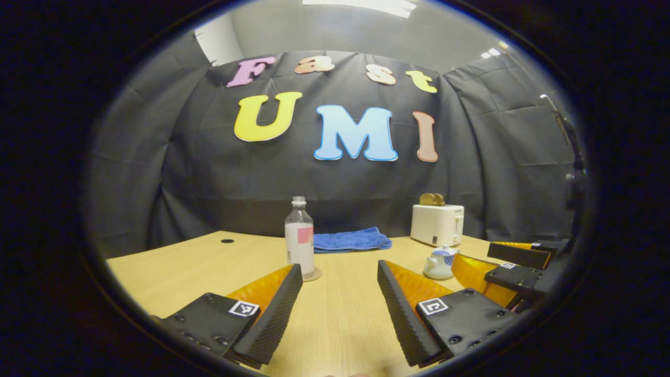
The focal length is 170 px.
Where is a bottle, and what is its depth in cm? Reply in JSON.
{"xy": [299, 223], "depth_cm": 34.2}
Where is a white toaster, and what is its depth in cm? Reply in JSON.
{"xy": [436, 219], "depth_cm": 53.1}
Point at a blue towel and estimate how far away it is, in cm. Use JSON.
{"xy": [361, 240], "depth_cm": 61.5}
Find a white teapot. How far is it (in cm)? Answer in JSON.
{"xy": [440, 259], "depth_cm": 28.6}
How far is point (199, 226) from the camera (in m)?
0.67
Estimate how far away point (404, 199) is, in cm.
73.3
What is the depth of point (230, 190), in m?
0.68
